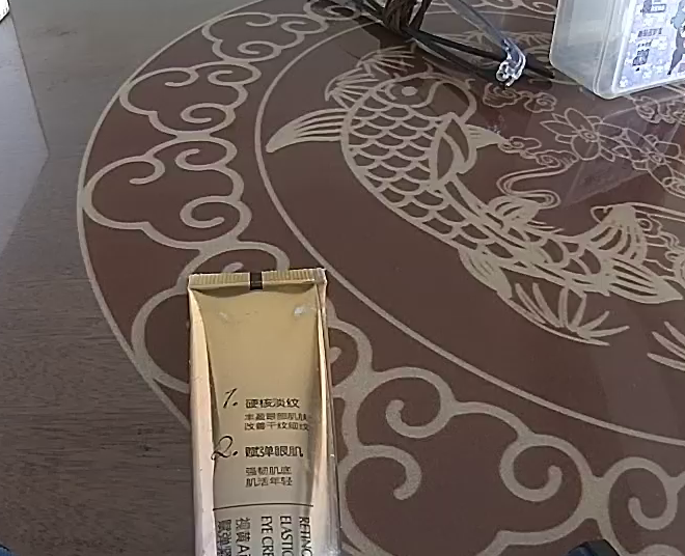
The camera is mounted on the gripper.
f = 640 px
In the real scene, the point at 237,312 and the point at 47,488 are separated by 0.05 meters, point to point.
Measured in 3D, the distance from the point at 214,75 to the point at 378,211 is 0.10 meters.
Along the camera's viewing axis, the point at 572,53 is 0.24 meters out.
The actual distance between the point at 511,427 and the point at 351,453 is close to 0.04 meters.
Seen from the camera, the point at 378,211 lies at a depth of 0.18 meters.
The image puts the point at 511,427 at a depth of 0.13 meters.
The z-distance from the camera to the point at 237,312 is 0.12 meters.
